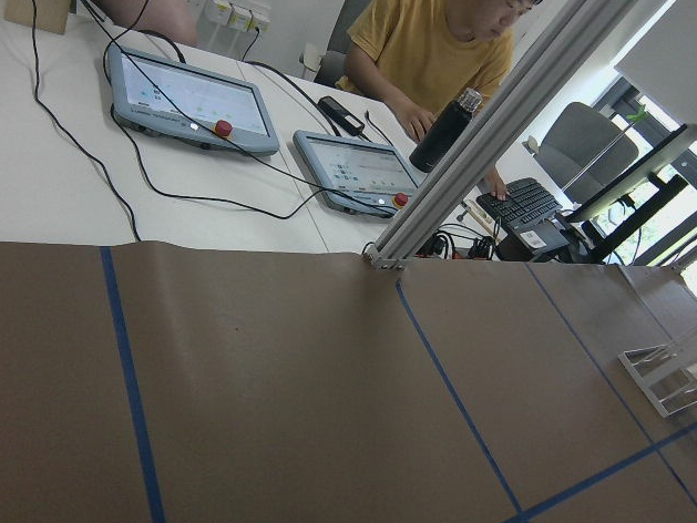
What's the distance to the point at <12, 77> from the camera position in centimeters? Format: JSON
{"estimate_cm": 79.9}
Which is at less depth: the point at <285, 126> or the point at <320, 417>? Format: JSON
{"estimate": "point at <320, 417>"}
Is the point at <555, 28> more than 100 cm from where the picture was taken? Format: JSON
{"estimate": false}
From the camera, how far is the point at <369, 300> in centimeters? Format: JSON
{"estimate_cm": 71.6}
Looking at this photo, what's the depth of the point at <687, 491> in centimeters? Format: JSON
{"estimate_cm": 80.8}
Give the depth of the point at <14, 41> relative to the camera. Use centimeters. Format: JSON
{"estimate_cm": 85.4}
